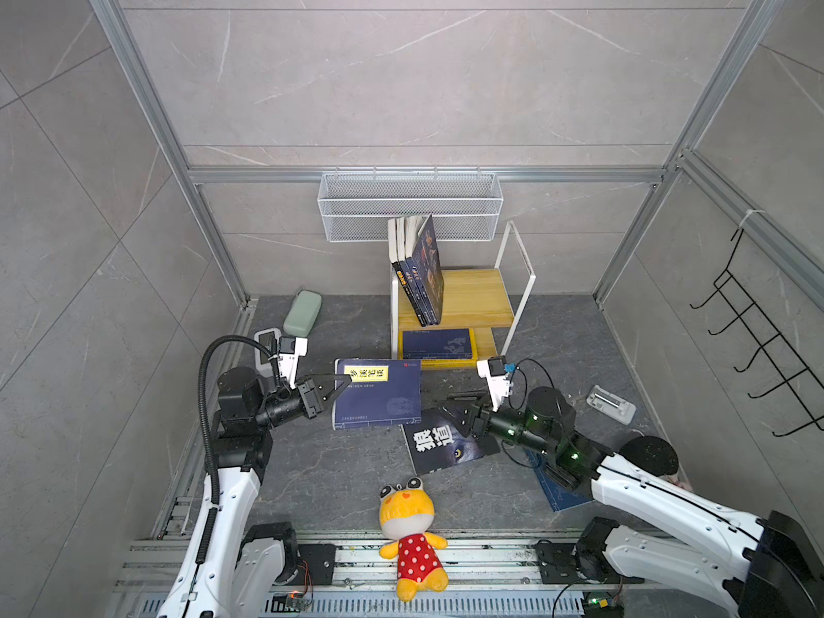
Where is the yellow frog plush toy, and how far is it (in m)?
(406, 511), 0.745 m
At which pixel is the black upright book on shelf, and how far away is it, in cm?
(392, 230), 79.1 cm
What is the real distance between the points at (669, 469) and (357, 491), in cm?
67.9
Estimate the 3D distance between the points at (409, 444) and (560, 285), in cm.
75.9
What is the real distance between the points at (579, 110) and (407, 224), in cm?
46.5
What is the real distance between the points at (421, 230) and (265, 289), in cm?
66.8
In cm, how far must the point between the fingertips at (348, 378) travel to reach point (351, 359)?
3.7
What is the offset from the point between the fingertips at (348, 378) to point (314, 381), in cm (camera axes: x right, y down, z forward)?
-5.1, -0.1, -5.1
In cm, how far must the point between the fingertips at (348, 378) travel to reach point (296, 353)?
11.1
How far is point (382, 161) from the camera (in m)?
0.928
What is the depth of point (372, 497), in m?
0.835
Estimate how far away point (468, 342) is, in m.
1.019
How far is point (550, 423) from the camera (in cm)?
56.4
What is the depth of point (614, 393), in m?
1.001
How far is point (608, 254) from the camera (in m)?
1.156
